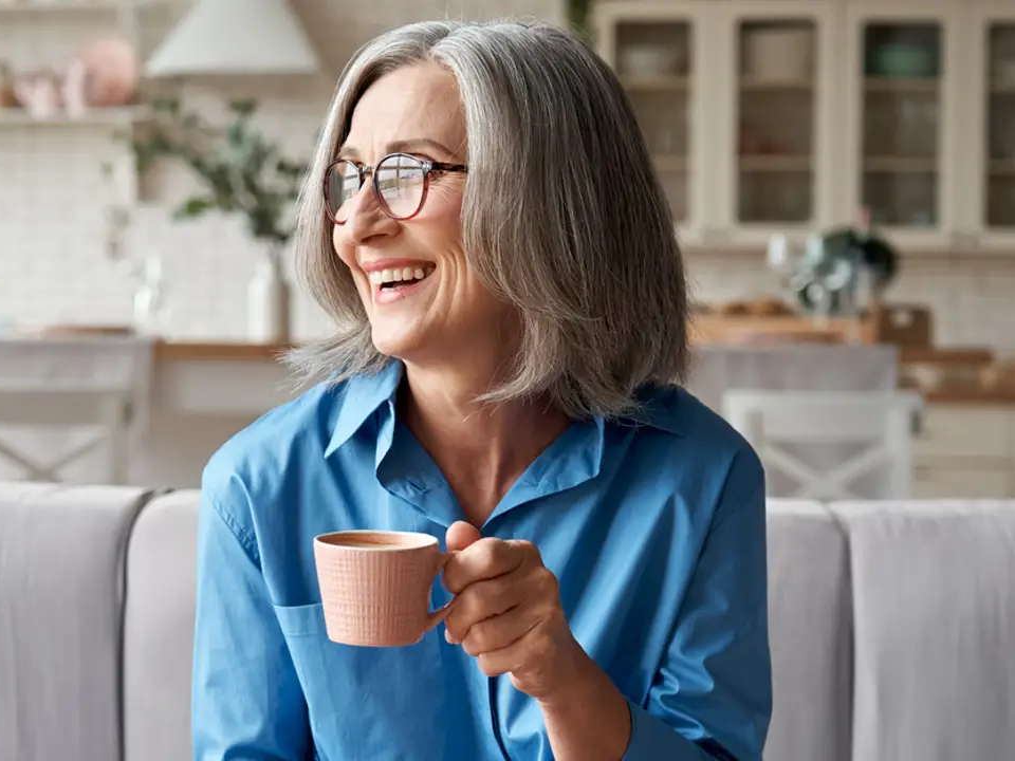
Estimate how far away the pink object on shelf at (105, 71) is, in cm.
535.2
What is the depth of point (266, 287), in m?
3.807
